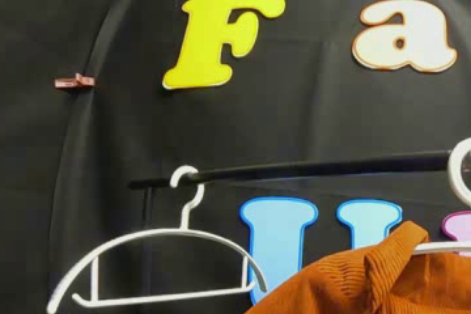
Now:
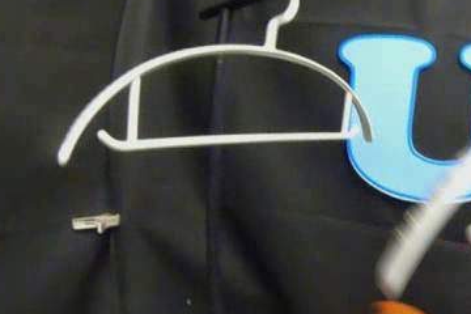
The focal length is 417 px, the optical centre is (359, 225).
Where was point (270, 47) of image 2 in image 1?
[185, 228]
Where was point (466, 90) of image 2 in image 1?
[342, 241]
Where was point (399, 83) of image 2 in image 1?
[289, 238]
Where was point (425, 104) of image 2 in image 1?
[310, 254]
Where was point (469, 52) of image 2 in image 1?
[344, 209]
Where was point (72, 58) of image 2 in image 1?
[20, 197]
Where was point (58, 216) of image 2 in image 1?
out of view
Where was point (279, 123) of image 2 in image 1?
[193, 269]
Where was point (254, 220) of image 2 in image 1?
out of view
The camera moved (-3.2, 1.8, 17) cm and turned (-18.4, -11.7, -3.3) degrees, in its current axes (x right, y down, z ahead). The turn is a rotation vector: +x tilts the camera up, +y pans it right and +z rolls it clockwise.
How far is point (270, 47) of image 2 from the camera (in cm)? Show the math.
Match in image 1: (185, 228)
Lens distortion: too large to triangulate
Estimated depth ~ 37.6 cm
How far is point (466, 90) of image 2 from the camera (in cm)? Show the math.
Match in image 1: (342, 241)
Lens distortion: too large to triangulate
Estimated depth ~ 63.7 cm
